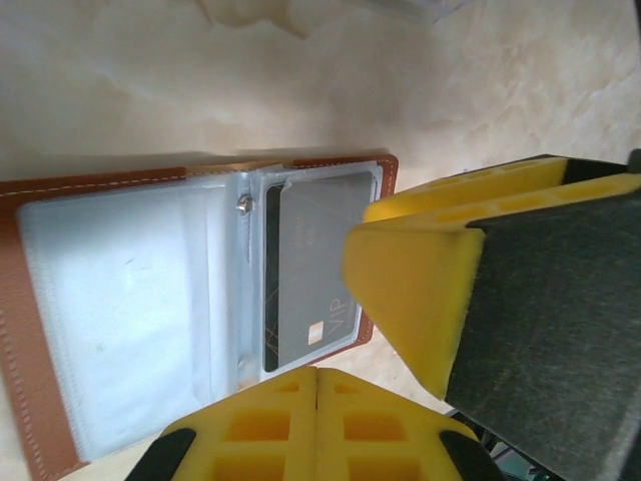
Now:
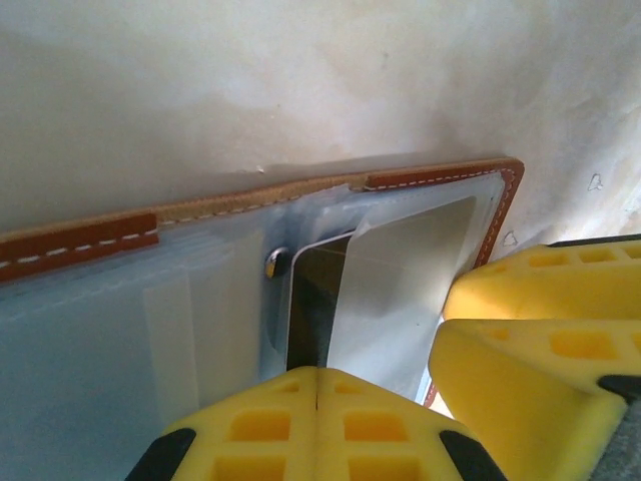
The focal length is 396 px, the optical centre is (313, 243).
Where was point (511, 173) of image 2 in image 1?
[389, 163]
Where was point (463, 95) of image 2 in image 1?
[346, 115]
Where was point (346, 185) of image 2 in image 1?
[281, 165]
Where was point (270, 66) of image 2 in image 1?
[237, 100]
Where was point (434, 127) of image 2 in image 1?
[331, 133]
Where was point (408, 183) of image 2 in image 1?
[318, 164]
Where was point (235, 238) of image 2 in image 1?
[222, 182]
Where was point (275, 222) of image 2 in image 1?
[243, 176]
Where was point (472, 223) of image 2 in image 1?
[365, 192]
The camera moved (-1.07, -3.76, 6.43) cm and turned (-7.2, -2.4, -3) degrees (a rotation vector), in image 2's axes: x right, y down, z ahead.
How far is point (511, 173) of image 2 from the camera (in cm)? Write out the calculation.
In image 1: (389, 163)
Lens distortion: small
Corrected for the turn = (389, 163) rotated by (7.2, 2.4, 3) degrees = (415, 113)
Shift in x = 415 - 511 = -96 px
Pixels from centre = 415 - 313 = 102 px
Depth = (focal length * move right - pixels from centre * move ahead) / shift = (396 * (-1.07) - 102 * 6.43) / (-96) = (-423.72 - 655.86) / (-96) = -1079.58 / (-96) = 11.2 cm
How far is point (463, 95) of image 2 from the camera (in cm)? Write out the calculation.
In image 1: (346, 115)
Lens distortion: small
Corrected for the turn = (346, 115) rotated by (7.2, 2.4, 3) degrees = (373, 59)
Shift in x = 373 - 463 = -90 px
Pixels from centre = 373 - 313 = 60 px
Depth = (focal length * move right - pixels from centre * move ahead) / shift = (396 * (-1.07) - 60 * 6.43) / (-90) = (-423.72 - 385.8) / (-90) = -809.52 / (-90) = 9.0 cm
